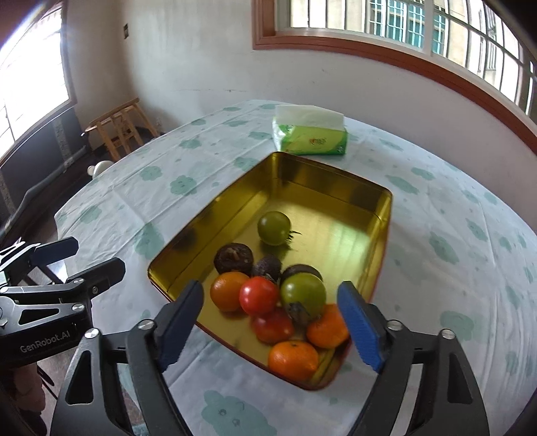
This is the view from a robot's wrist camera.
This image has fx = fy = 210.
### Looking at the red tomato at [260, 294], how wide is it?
3.0 cm

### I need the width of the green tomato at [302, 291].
3.4 cm

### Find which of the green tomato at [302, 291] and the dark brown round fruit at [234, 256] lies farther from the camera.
the dark brown round fruit

